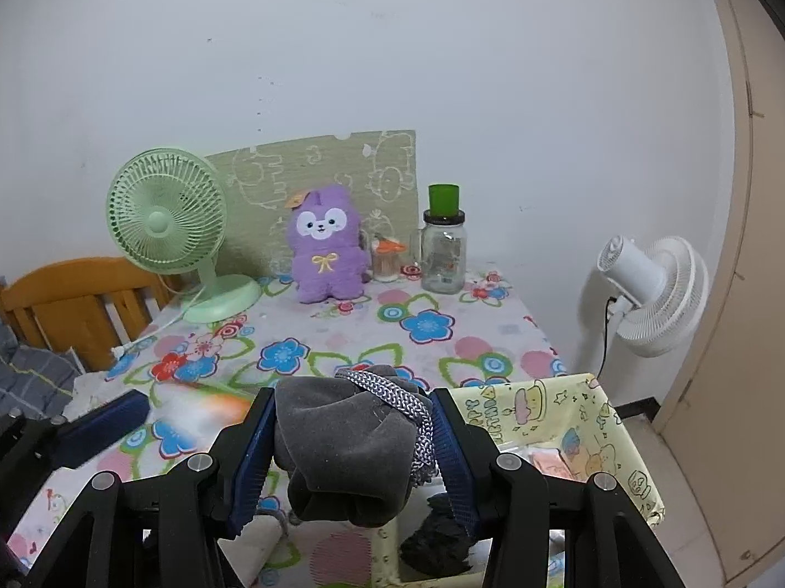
Is the purple plush rabbit too wide to fit in a gripper that opens to 12 inches?
[1] No [2] Yes
[1]
When the yellow cartoon-print fabric box at (605,429) is moved over to the purple plush rabbit, does it end up farther from the camera or closer to it?
[1] closer [2] farther
[2]
Which vertical direction in the frame gets the yellow cartoon-print fabric box at (605,429) over to the purple plush rabbit?
[1] down [2] up
[2]
Would getting the yellow cartoon-print fabric box at (605,429) to the green desk fan involve moving it closer to the camera or farther from the camera?
[1] farther [2] closer
[1]
The purple plush rabbit is the destination. Which way should the green desk fan be pushed: left or right?
[1] right [2] left
[1]
Which horizontal direction in the frame leads the green cap at (444,199) to the green desk fan?
[1] right [2] left
[2]
Horizontal direction for moving the yellow cartoon-print fabric box at (605,429) to the purple plush rabbit? (left/right)
[1] left [2] right
[1]
